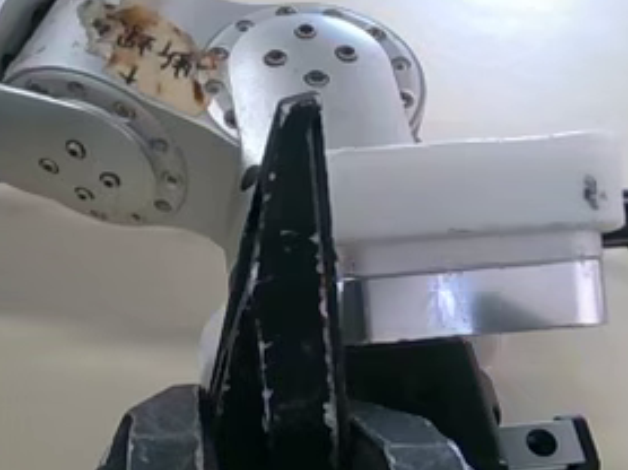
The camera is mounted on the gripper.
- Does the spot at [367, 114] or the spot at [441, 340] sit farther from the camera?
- the spot at [367, 114]
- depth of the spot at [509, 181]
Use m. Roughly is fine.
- about 0.12 m
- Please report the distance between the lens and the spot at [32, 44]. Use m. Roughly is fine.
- about 0.22 m
